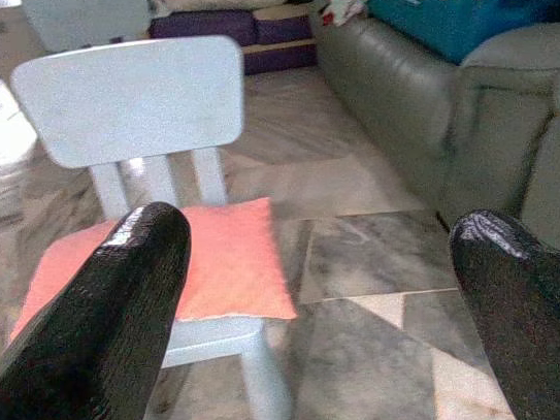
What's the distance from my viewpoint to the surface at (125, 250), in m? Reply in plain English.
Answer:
Looking through the camera, the surface at (125, 250) is about 0.078 m away.
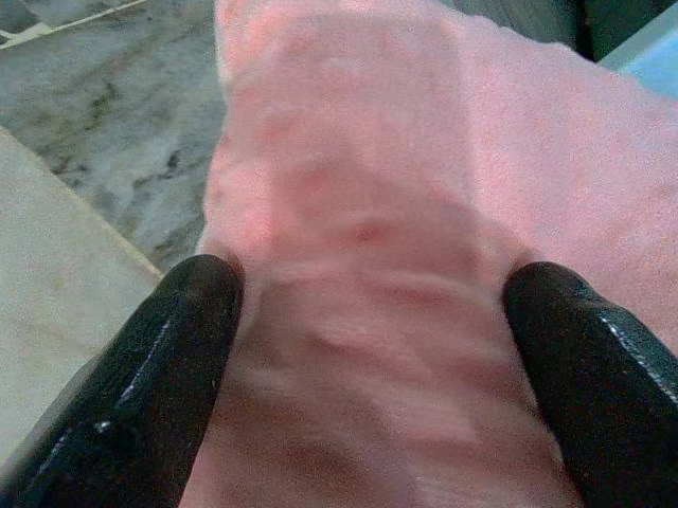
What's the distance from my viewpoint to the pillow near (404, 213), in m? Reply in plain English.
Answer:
Looking through the camera, the pillow near (404, 213) is about 0.099 m away.
